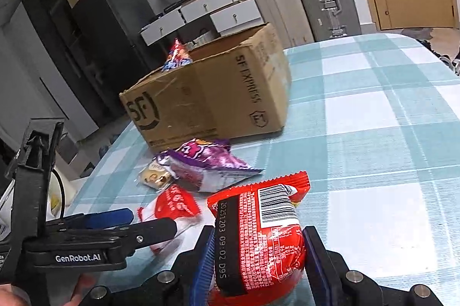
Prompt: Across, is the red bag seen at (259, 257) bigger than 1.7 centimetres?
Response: yes

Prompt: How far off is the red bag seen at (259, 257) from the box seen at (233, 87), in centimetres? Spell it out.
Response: eighteen centimetres

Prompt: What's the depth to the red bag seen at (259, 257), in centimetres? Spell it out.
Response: ten centimetres

